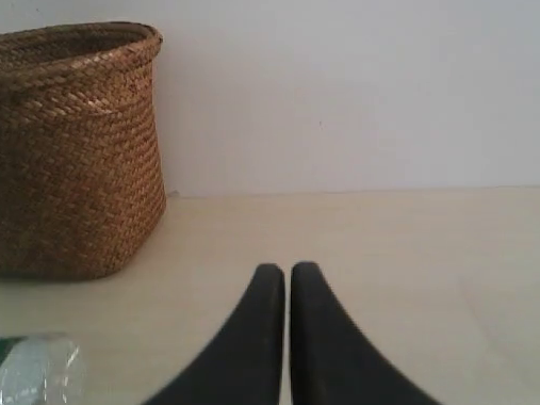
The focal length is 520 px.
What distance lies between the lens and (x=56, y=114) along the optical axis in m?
0.44

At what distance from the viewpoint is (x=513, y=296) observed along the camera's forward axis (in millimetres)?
458

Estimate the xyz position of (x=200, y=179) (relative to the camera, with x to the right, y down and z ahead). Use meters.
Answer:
(-0.090, -0.030, 0.690)

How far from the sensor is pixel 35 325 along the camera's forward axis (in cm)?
48.0

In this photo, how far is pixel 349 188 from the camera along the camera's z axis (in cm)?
67.9

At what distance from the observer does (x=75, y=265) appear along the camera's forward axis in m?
0.52

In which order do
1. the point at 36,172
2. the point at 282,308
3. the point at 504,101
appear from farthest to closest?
the point at 504,101, the point at 36,172, the point at 282,308

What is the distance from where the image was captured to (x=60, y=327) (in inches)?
18.66

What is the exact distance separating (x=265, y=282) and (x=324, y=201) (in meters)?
0.56

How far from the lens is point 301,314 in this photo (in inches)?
3.68

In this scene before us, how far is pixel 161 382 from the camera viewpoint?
40.3 cm

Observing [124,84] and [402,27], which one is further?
[402,27]

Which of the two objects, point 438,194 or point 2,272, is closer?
point 2,272

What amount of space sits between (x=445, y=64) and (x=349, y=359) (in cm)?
57.4

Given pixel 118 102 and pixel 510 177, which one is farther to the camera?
pixel 510 177

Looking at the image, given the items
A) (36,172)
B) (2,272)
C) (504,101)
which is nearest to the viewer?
(36,172)

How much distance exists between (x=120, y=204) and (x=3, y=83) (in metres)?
0.16

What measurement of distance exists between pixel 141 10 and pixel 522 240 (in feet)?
1.58

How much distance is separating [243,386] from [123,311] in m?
0.44

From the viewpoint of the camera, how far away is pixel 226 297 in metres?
0.49

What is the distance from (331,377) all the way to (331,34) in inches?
21.84

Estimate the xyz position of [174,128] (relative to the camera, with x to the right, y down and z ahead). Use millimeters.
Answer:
(-119, -93, 655)

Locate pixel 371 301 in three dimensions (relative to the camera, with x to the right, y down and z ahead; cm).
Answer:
(8.9, 8.7, 47.0)
